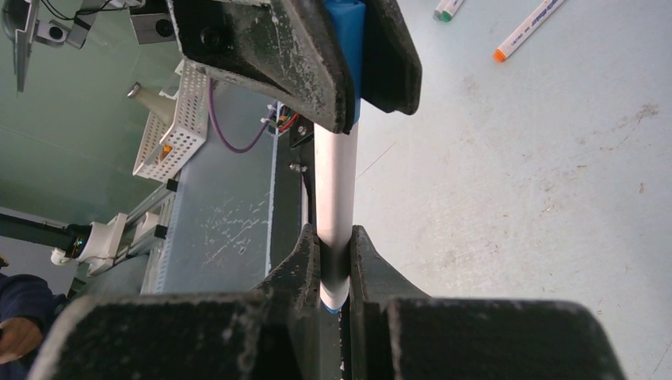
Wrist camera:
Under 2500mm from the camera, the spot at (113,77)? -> yes
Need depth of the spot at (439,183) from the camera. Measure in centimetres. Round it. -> Along the camera's viewing axis, the spot at (439,183) is 32cm out.
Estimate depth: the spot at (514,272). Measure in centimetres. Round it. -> The depth of the spot at (514,272) is 25cm.
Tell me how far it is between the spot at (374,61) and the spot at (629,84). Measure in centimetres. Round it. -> The 3D distance between the spot at (374,61) and the spot at (629,84) comes to 25cm.
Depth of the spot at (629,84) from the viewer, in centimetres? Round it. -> The distance between the lens and the spot at (629,84) is 24cm.
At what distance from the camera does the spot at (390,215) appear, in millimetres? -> From the lens, the spot at (390,215) is about 353mm away.
